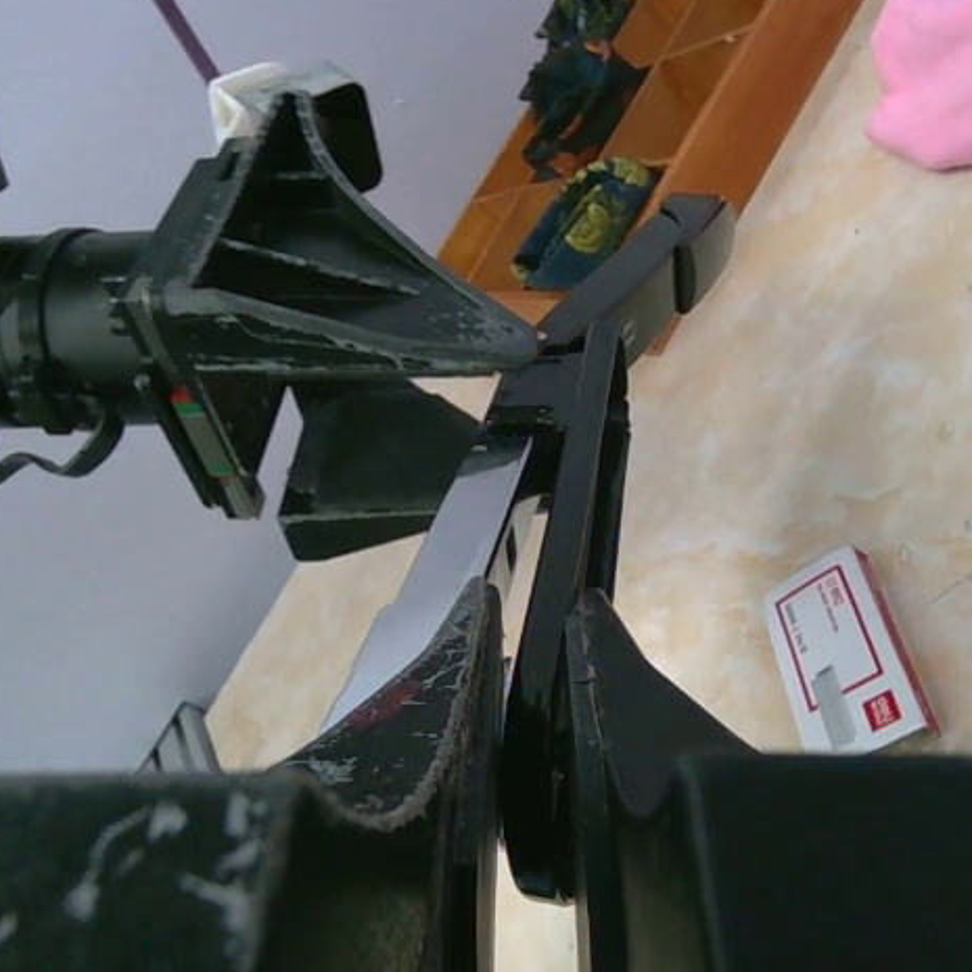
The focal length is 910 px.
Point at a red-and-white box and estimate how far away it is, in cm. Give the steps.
Position in the image: (855, 695)
Edge pixels: (784, 683), (898, 635)
Span in the image = √((898 - 784)² + (683 - 635)²) = 124 px
True span ≈ 4.0 cm
Depth = focal length × true span / span in the image = 910 × 4.0 / 124 = 29.4 cm
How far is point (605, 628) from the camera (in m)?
0.118
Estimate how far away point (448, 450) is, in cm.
25.9
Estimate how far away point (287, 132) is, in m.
0.249
